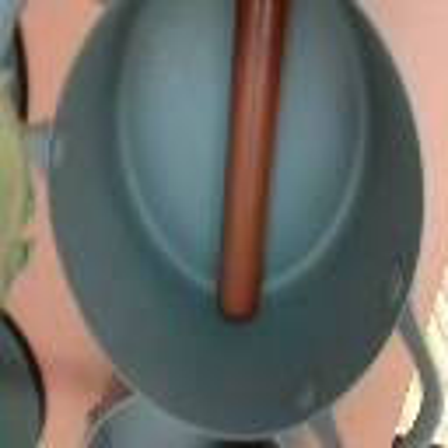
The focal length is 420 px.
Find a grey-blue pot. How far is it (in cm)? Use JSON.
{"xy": [334, 159], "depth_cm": 25.2}
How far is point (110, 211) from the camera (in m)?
0.237
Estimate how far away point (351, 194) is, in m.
0.257
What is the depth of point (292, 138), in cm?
24.9
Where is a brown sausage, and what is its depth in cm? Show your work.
Location: (250, 159)
Endpoints: (229, 158), (271, 161)
Size in the image = √((271 − 229)² + (161 − 158)²) = 42 px
Physical size ≈ 2.4 cm
Distance from the camera = focal length × physical size ÷ size in the image = 420 × 2.4 ÷ 42 = 24.0 cm
